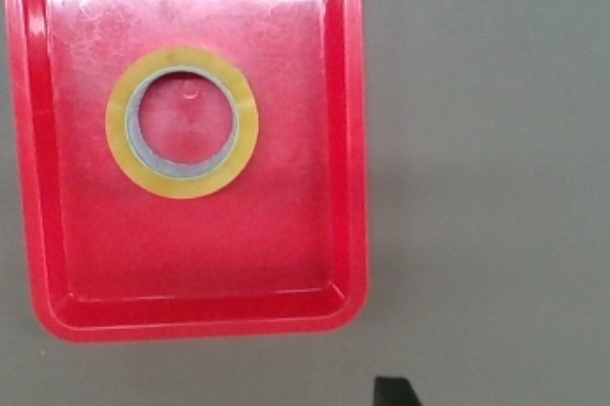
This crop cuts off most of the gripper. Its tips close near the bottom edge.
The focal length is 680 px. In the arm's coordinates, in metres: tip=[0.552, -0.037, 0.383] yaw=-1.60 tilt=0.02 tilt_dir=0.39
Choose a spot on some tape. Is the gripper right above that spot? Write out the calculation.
Tape: at (171, 178)
Spot straight below the gripper: (209, 182)
Error right in the image: about -0.028 m
Error up in the image: about 0.003 m
Image right, in the arm's axes = (cos(yaw), sin(yaw)) = (cos(-1.60), sin(-1.60)) = (-0.029, -1.000)
Image up, in the arm's axes = (-sin(yaw), cos(yaw)) = (1.000, -0.029)
Move = error right * image right + error up * image up = -0.028 * (-0.029, -1.000) + 0.003 * (1.000, -0.029) = (0.004, 0.028) m
New position = tip + move = (0.552, -0.037) + (0.004, 0.028) = (0.556, -0.009) m
Length of the move = sqrt(0.004^2 + 0.028^2) = 0.028 m
Lined up (within 0.02 m)? 0.028 >= 0.02, so no
